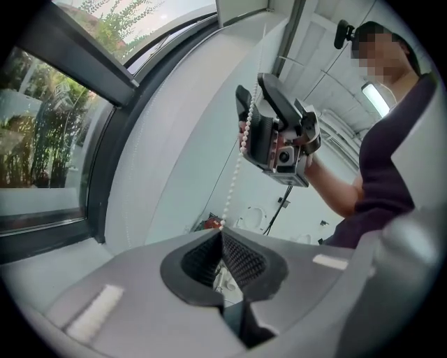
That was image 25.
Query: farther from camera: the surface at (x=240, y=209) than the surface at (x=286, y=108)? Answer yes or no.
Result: Yes
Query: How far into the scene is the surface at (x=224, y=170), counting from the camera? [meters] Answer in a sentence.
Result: From where the picture was taken, the surface at (x=224, y=170) is about 1.209 m away.
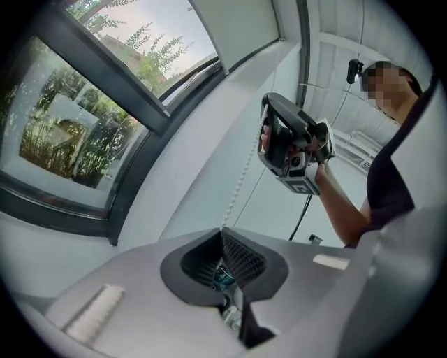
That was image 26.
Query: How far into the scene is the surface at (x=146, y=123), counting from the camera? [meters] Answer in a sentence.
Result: The range from the camera to the surface at (x=146, y=123) is 0.329 m.
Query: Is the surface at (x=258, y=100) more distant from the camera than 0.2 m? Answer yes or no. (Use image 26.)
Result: Yes
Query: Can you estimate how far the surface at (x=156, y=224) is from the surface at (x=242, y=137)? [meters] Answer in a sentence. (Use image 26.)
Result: A string stretched from the surface at (x=242, y=137) to the surface at (x=156, y=224) would measure 0.409 m.
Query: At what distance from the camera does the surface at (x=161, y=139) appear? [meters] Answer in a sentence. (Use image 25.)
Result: The camera depth at the surface at (x=161, y=139) is 0.262 m.
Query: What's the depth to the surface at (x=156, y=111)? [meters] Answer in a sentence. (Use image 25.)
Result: In camera coordinates, the surface at (x=156, y=111) has a depth of 0.269 m.
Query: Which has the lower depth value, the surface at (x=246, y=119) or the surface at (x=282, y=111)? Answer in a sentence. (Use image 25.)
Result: Between the surface at (x=282, y=111) and the surface at (x=246, y=119), the nearer to the camera turns out to be the surface at (x=282, y=111).
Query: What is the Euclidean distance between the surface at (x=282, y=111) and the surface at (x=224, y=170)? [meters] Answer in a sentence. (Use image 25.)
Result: The Euclidean distance from the surface at (x=282, y=111) to the surface at (x=224, y=170) measures 1.097 m.
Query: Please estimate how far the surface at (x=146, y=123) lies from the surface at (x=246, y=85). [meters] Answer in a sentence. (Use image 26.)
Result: As the crow flies, the surface at (x=146, y=123) to the surface at (x=246, y=85) is 0.422 m.
